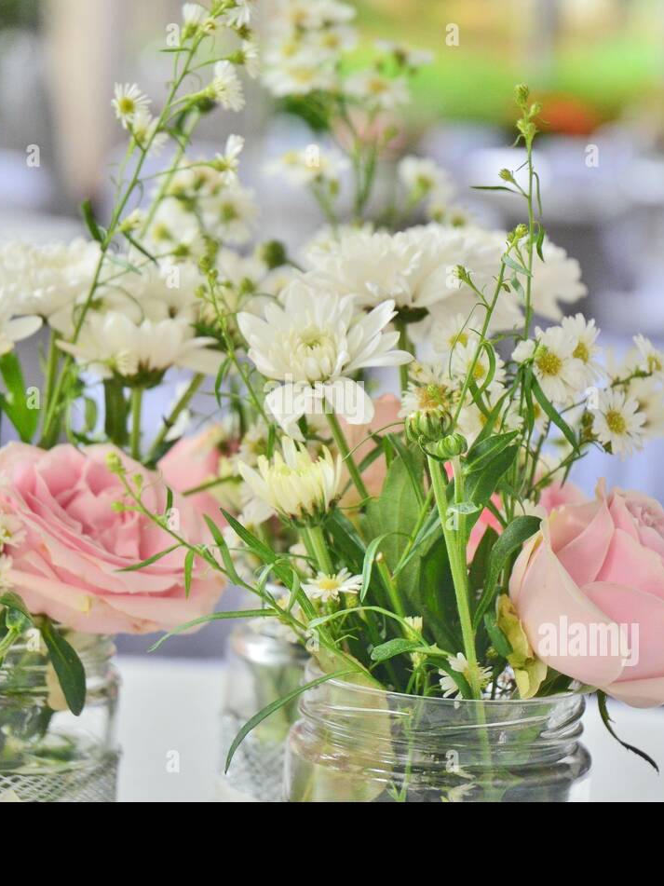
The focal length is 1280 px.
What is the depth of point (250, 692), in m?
0.625
